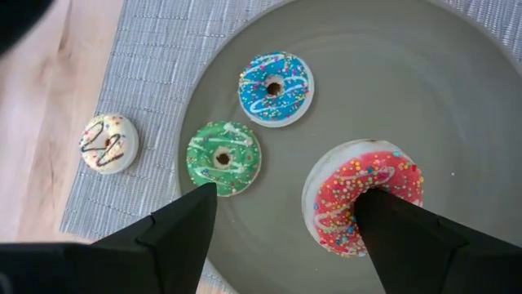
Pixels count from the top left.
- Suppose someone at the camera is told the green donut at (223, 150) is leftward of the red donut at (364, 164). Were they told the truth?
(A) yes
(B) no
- (A) yes
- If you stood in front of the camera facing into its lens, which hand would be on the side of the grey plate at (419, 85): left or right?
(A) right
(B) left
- (B) left
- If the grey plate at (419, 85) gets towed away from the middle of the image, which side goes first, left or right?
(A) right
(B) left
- (A) right
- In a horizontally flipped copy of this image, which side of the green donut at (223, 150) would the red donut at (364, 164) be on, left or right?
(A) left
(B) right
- (A) left
